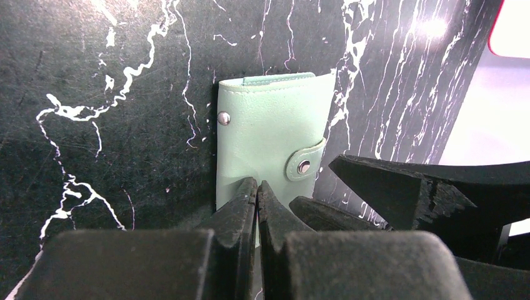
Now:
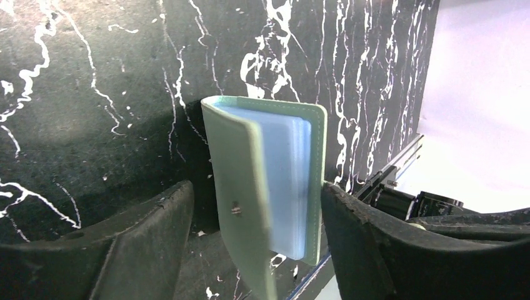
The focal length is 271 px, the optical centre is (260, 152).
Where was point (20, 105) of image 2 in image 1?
[115, 103]
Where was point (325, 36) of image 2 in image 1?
[385, 77]
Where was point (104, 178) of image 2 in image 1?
[167, 190]
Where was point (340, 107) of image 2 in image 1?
[379, 147]
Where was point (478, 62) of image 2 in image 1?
[507, 125]
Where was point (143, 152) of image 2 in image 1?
[208, 168]
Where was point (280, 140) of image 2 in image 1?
moved
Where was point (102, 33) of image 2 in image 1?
[206, 41]
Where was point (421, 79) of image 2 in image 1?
[448, 130]
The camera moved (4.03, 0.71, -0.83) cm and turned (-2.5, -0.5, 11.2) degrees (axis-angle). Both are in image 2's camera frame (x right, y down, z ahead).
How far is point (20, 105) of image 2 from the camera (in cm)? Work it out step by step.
Same point in image 1: (115, 103)
Lens distortion: small
With the camera's turn undone = (115, 103) rotated by (2.5, 0.5, -11.2) degrees = (109, 120)
Disparity in x = 109 - 20 = 89 px
Pixels from centre = 109 - 260 = -151 px
Depth = (focal length × move right - pixels from centre × move ahead) / disparity = (271 × 4.03 - (-151) × (-0.83)) / 89 = (1092.13 - 125.33) / 89 = 966.8 / 89 = 10.9 cm
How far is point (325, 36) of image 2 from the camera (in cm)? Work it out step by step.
Same point in image 1: (385, 77)
Lens distortion: small
With the camera's turn undone = (385, 77) rotated by (2.5, 0.5, -11.2) degrees = (371, 40)
Disparity in x = 371 - 325 = 46 px
Pixels from centre = 371 - 260 = 111 px
Depth = (focal length × move right - pixels from centre × move ahead) / disparity = (271 × 4.03 - 111 × (-0.83)) / 46 = (1092.13 - (-92.13)) / 46 = 1184.26 / 46 = 25.7 cm
